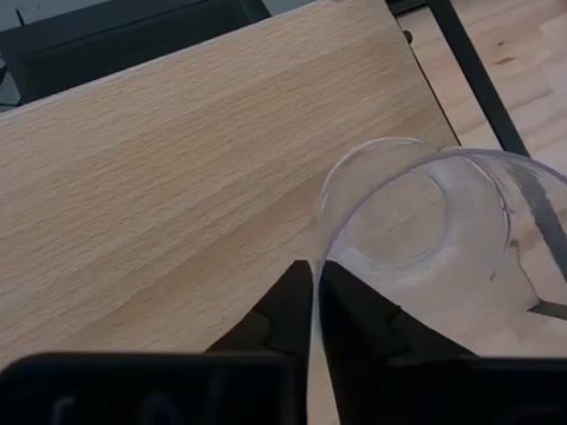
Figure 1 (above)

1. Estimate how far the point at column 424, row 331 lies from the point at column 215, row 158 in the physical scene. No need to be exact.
13 centimeters
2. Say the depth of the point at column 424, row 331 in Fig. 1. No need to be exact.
7 centimeters
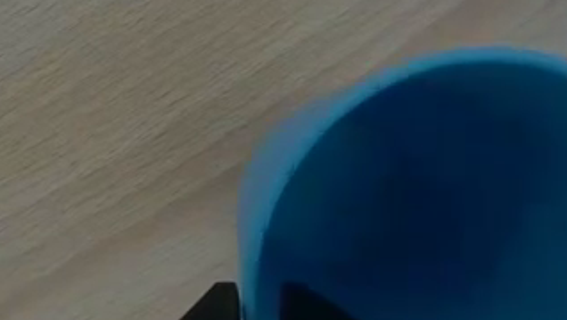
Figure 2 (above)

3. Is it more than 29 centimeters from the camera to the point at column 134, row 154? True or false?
false
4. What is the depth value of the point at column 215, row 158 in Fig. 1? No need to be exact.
18 centimeters
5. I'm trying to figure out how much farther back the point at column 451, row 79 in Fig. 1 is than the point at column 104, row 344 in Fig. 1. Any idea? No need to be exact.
24 centimeters
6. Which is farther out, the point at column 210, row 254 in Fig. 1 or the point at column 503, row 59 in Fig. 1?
the point at column 503, row 59 in Fig. 1
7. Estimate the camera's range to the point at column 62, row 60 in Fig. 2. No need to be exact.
18 centimeters
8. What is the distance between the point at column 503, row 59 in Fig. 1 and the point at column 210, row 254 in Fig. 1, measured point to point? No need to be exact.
41 centimeters
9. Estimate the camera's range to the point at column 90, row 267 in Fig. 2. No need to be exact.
19 centimeters
